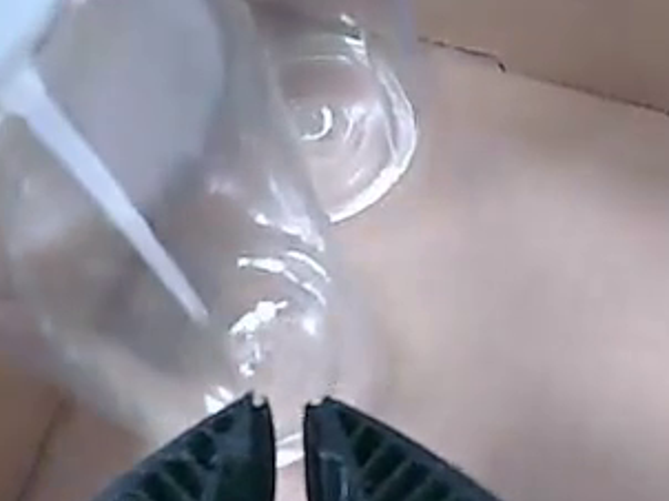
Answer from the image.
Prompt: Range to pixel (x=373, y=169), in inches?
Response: It's roughly 7.2 inches from the lens.

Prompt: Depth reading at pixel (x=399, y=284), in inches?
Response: Depth: 6.9 inches.

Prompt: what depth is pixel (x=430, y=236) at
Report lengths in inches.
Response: Looks like 7.0 inches.

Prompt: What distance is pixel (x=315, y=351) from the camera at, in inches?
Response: 6.8 inches.

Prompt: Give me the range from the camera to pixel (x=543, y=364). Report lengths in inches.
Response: I'd estimate 6.5 inches.

